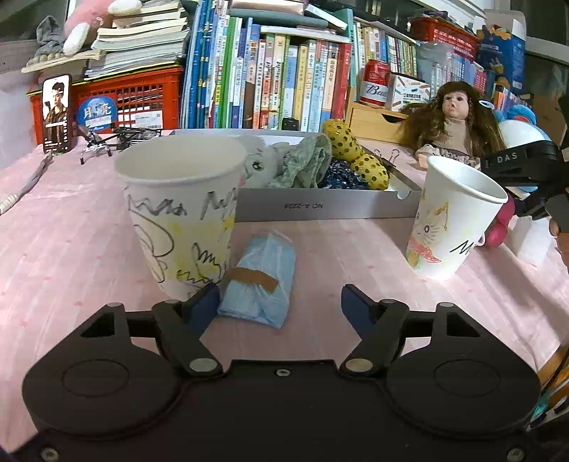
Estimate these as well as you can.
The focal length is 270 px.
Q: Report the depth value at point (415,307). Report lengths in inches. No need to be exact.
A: 7
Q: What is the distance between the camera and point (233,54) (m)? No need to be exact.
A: 0.46
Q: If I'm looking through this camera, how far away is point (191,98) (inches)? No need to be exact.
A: 19
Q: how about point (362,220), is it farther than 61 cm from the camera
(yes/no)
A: no
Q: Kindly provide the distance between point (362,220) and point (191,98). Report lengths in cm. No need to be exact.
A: 42
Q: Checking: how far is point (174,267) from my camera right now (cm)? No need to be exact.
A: 14
